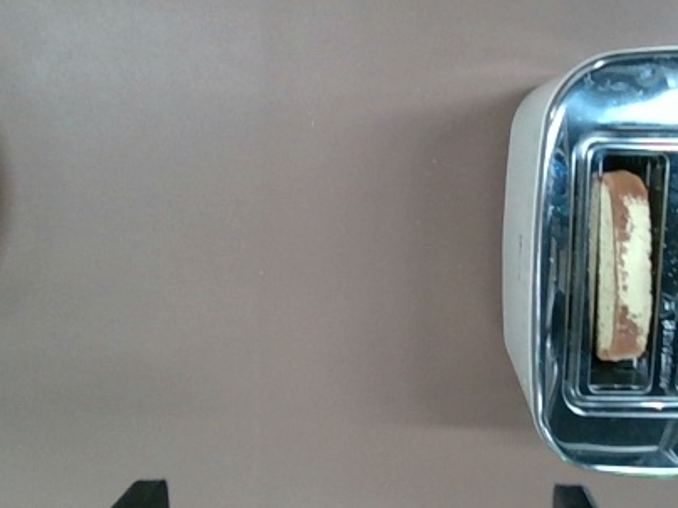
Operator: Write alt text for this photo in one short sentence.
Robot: A slice of bread sits in the slot of a toaster on a plain greyish-brown surface, seen from above.
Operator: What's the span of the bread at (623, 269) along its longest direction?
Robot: Approx. 4.4 in
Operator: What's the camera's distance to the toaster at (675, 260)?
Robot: Approx. 14.8 in
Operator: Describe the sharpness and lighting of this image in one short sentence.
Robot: The image is a little soft and grainy, with muted lighting and bright reflections on the shiny metal.
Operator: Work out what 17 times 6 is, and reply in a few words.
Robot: It is 102.
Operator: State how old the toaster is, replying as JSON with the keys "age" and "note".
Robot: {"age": null, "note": "The toaster's age can't be told from the photo."}
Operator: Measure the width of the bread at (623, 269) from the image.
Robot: Approx. 1.3 in
